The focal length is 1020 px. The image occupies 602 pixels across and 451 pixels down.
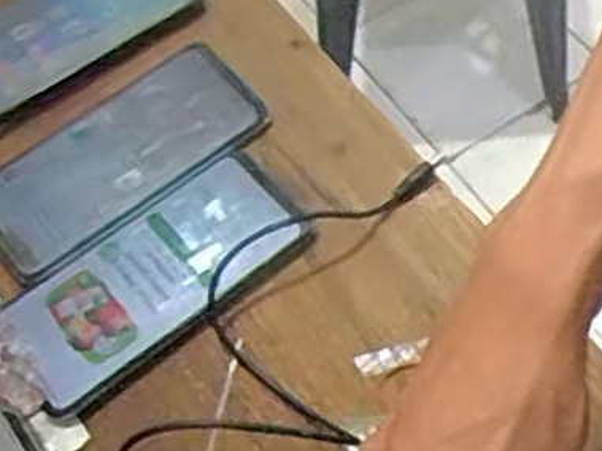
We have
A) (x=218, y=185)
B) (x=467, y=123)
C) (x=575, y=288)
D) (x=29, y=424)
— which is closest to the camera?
(x=575, y=288)

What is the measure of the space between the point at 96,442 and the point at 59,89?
0.220 m

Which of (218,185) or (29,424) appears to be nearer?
(29,424)

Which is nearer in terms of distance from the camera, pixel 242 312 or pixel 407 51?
pixel 242 312

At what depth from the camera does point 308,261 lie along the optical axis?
0.545 m

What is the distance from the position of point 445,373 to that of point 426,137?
1.190 metres

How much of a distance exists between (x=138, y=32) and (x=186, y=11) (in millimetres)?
31

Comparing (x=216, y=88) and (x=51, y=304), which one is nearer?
(x=51, y=304)

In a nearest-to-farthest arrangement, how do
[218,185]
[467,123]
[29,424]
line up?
[29,424] < [218,185] < [467,123]

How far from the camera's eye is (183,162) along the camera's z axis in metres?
0.578

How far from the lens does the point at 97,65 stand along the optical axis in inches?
24.43

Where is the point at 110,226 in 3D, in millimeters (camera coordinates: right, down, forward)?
(-102, 1, 560)

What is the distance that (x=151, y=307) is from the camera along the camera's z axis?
0.534 meters

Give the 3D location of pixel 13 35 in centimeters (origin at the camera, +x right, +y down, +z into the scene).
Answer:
(-17.0, -11.2, 63.1)

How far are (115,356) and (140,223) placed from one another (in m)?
0.077

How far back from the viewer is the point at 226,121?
587mm

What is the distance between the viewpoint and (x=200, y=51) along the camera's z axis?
0.618 meters

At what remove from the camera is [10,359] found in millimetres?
512

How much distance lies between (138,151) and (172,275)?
86mm

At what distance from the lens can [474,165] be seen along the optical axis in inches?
56.92

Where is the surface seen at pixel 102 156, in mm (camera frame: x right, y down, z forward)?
(-110, -38, 584)

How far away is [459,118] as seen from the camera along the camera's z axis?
153.1 centimetres

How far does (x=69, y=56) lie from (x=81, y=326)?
7.16 inches
